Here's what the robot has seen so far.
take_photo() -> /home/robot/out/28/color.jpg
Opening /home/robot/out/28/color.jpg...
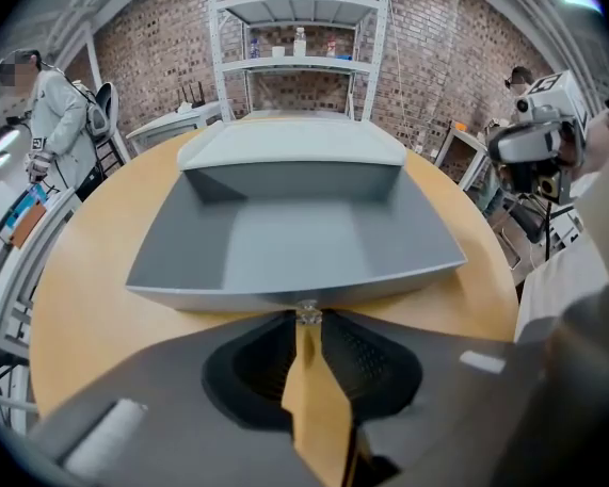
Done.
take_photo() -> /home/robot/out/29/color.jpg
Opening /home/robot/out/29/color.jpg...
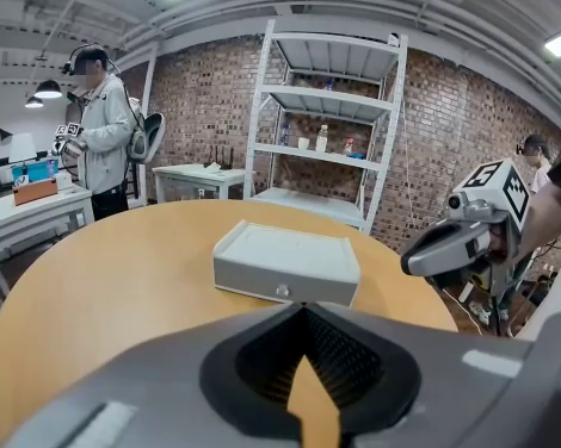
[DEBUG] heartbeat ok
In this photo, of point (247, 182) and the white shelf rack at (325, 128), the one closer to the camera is the white shelf rack at (325, 128).
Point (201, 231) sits 49.4 centimetres from the camera.
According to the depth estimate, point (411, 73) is 114.0 centimetres from the camera.
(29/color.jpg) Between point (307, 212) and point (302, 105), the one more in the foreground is point (307, 212).
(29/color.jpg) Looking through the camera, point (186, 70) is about 179.3 centimetres away.
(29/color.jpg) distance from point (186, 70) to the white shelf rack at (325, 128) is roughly 216.2 centimetres
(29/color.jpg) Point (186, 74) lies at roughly 181.0 centimetres from the camera.
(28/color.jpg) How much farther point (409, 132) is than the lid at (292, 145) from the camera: 116.7 centimetres.
